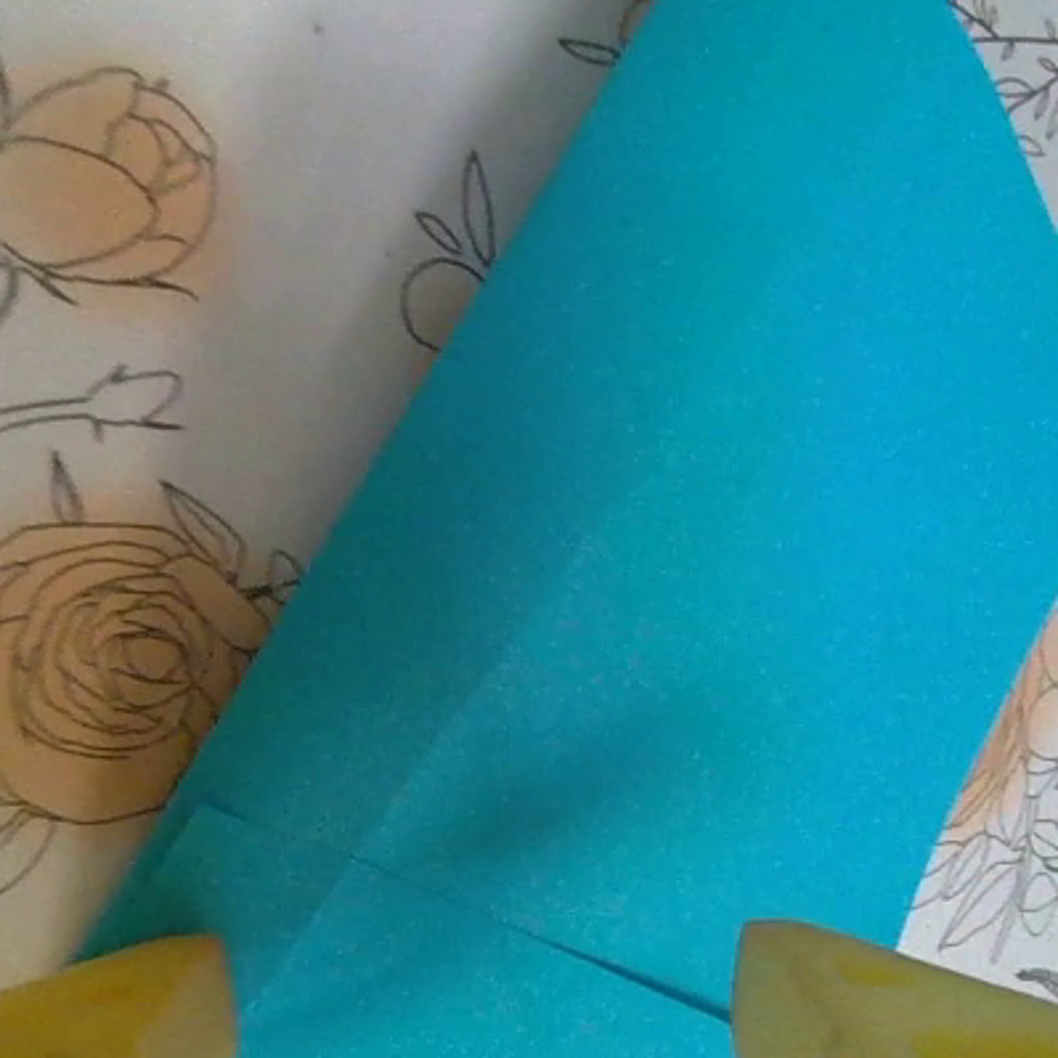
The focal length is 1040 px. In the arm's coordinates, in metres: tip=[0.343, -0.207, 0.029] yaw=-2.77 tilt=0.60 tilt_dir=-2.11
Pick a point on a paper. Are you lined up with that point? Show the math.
Paper: pixel (666, 547)
Spot straight below the gripper: (433, 939)
Offset right in the image ≈ 0.026 m
Offset up in the image ≈ 0.038 m
Image right, in the arm's axes = (cos(yaw), sin(yaw)) = (cos(-2.77), sin(-2.77)) = (-0.932, -0.363)
Image up, in the arm's axes = (-sin(yaw), cos(yaw)) = (0.363, -0.932)
Move = offset right · image right + offset up · image up = 0.026 · (-0.932, -0.363) + 0.038 · (0.363, -0.932) = (-0.010, -0.045) m
Goal = tip + move = (0.343, -0.207) + (-0.010, -0.045) = (0.333, -0.252) m
Distance to move = √((-0.010)² + (-0.045)²) = 0.046 m
Lined up (within 0.02 m)? 0.046 ≥ 0.02, so no
